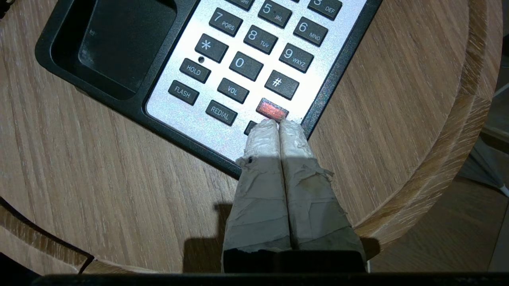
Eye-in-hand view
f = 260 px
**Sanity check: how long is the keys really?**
1.5 cm

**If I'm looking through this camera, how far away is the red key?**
12.7 cm

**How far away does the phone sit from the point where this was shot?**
14.0 cm

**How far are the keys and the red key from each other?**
2.6 cm

